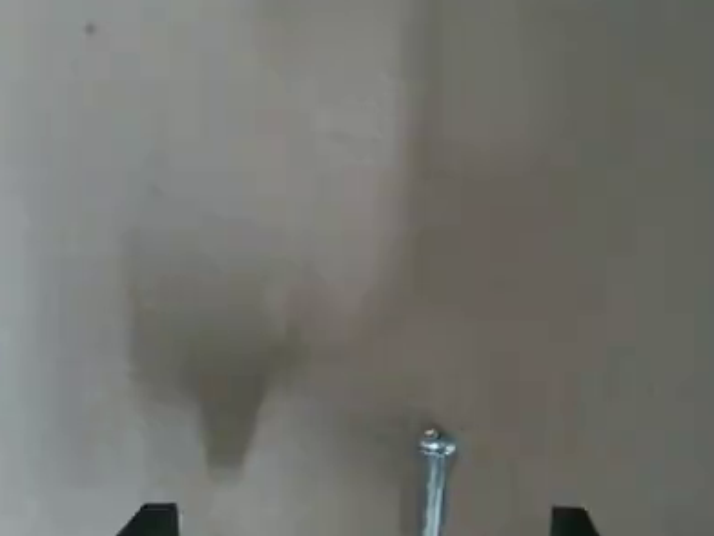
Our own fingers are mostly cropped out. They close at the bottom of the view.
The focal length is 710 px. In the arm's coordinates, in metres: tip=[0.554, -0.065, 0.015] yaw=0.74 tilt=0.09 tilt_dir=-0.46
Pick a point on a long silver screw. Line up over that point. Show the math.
Long silver screw: pixel (436, 443)
Going straight down, the gripper lands at: (370, 488)
Offset right in the picture ≈ 0.016 m
Offset up in the picture ≈ 0.013 m
Picture right, in the arm's axes = (cos(yaw), sin(yaw)) = (cos(0.74), sin(0.74)) = (0.738, 0.674)
Picture up, in the arm's axes = (-sin(yaw), cos(yaw)) = (-0.674, 0.738)
Move = offset right · picture right + offset up · picture up = 0.016 · (0.738, 0.674) + 0.013 · (-0.674, 0.738) = (0.003, 0.020) m
New position = tip + move = (0.554, -0.065) + (0.003, 0.020) = (0.557, -0.045) m
Length of the move = √(0.003² + 0.020²) = 0.02022 m
Lined up to begin with (within 0.02 m)? 0.02022 ≥ 0.02, so no
